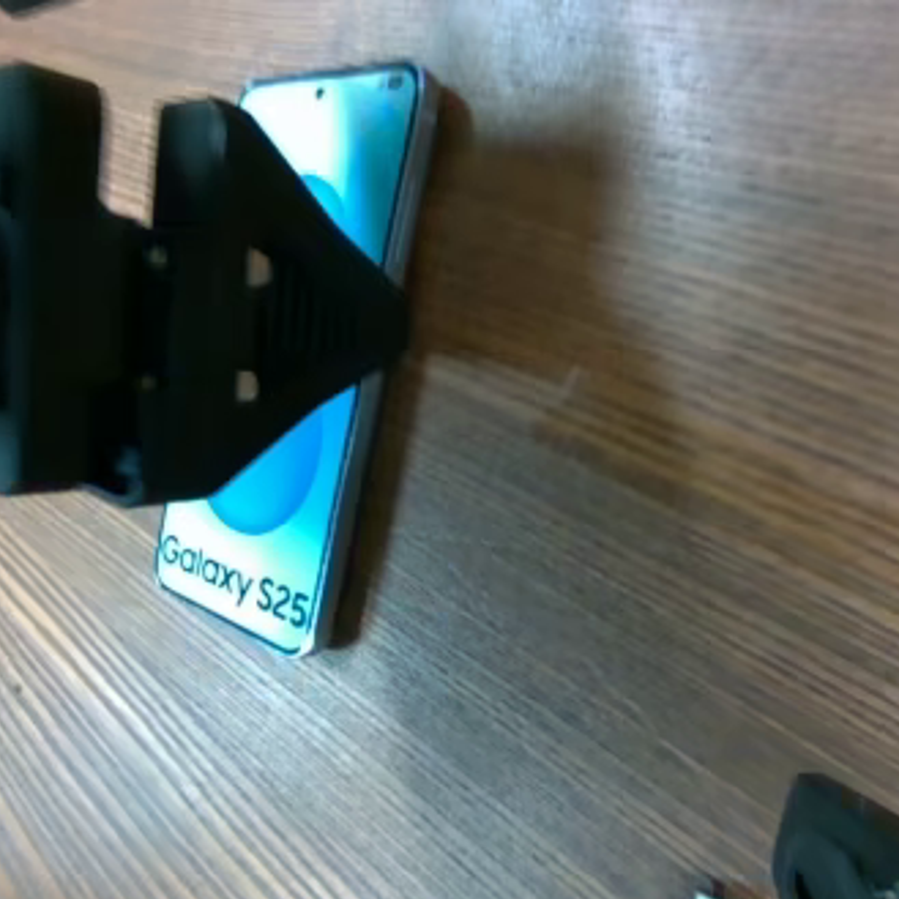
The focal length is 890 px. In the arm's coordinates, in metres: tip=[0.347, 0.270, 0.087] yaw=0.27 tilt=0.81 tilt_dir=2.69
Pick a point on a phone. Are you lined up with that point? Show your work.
Phone: pixel (255, 545)
Going straight down, the gripper lands at: (666, 697)
Error right in the picture ≈ -0.105 m
Error up in the picture ≈ 0.029 m
Picture right, in the arm's axes = (cos(yaw), sin(yaw)) = (cos(0.27), sin(0.27)) = (0.964, 0.267)
Picture up, in the arm's axes = (-sin(yaw), cos(yaw)) = (-0.267, 0.964)
Move = error right · picture right + error up · picture up = -0.105 · (0.964, 0.267) + 0.029 · (-0.267, 0.964) = (-0.109, 0.000) m
Target = tip + move = (0.347, 0.270) + (-0.109, 0.000) = (0.238, 0.270) m
Length of the move = √((-0.109)² + 0.000²) = 0.109 m
Lined up (within 0.02 m)? 0.109 ≥ 0.02, so no
